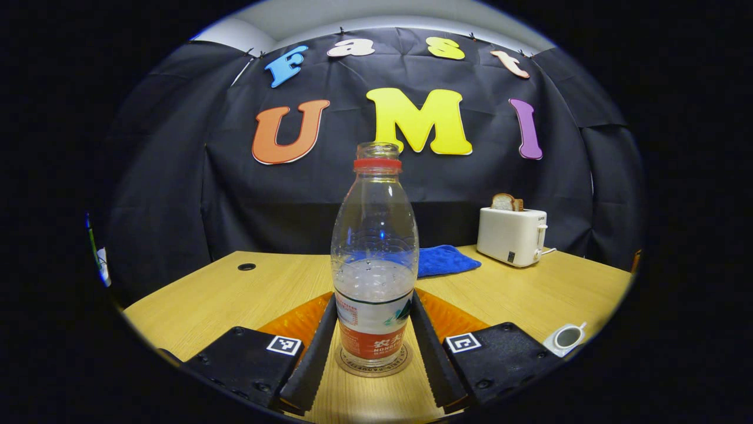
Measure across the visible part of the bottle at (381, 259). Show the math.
Physical size ≈ 5.3 cm
Endpoints: (331, 259), (418, 259)
Size in the image = 418 - 331 = 87 px
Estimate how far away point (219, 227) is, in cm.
55.3
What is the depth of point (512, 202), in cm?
41.9
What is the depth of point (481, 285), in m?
0.31
